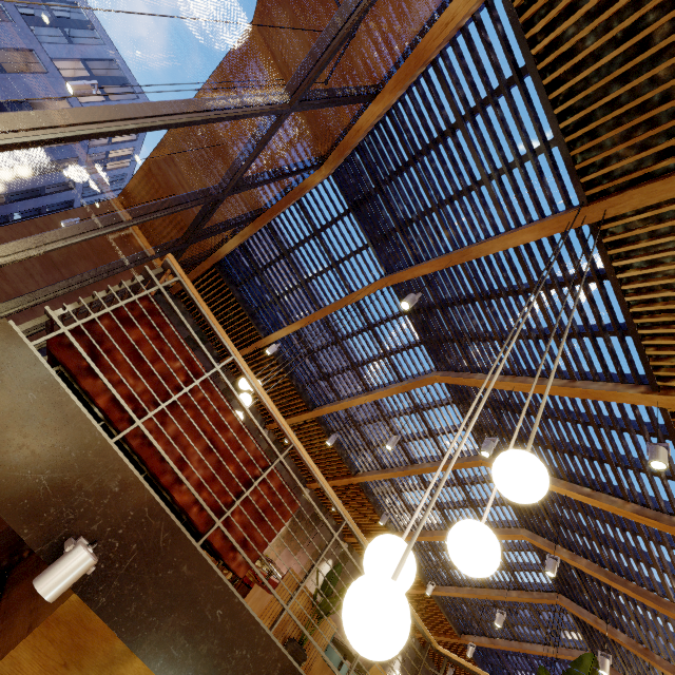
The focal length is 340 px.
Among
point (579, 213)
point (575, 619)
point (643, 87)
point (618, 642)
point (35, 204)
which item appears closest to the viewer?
point (643, 87)

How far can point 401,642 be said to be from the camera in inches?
35.8

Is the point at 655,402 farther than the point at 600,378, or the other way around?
the point at 600,378

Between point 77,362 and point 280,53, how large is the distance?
7145mm

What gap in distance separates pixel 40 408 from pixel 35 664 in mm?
2434

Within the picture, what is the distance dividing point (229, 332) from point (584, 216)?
932 cm

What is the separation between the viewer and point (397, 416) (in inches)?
372

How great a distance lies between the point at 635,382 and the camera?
15.6 ft

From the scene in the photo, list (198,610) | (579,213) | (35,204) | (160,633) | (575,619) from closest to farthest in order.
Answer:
(160,633), (198,610), (579,213), (575,619), (35,204)

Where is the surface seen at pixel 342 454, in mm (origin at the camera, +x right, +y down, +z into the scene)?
(153, 3755, 10875)

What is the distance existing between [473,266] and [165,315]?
4961 millimetres

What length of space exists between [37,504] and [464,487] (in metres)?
9.96

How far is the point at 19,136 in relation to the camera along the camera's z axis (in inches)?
88.7

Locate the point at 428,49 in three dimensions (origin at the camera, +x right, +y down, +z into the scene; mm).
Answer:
(1136, -3592, 4203)

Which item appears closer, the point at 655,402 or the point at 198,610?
the point at 198,610

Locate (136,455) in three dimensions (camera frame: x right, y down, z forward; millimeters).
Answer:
(-1501, 879, 2521)

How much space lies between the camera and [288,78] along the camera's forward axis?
6797 millimetres

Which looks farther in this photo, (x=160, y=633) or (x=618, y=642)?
(x=618, y=642)

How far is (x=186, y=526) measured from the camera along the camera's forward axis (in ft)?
10.4

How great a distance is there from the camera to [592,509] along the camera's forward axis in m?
7.22

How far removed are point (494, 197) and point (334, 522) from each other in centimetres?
1202

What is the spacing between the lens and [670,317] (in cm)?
393

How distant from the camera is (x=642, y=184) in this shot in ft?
11.4
